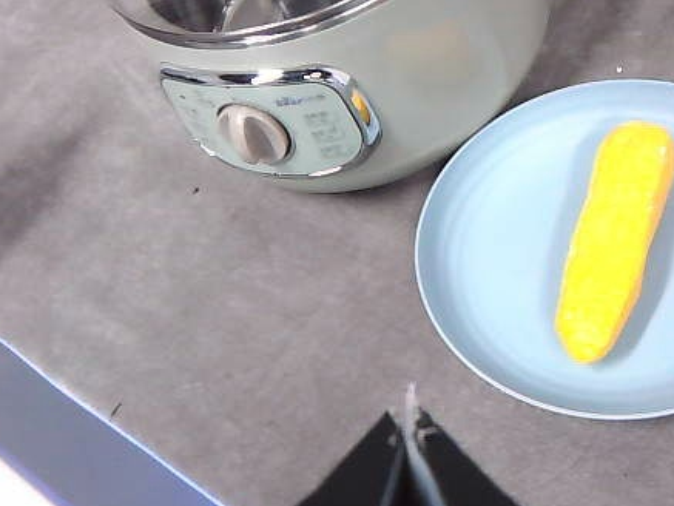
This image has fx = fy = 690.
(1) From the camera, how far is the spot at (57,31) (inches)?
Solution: Roughly 25.9 in.
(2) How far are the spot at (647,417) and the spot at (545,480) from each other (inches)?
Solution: Roughly 2.2 in.
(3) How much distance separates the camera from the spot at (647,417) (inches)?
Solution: Roughly 11.5 in.
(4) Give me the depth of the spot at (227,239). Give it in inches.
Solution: Roughly 18.2 in.
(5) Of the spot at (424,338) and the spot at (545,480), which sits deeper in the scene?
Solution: The spot at (424,338).
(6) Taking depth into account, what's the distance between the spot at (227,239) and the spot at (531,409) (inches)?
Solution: Roughly 8.9 in.
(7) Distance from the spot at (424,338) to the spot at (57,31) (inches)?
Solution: Roughly 18.6 in.
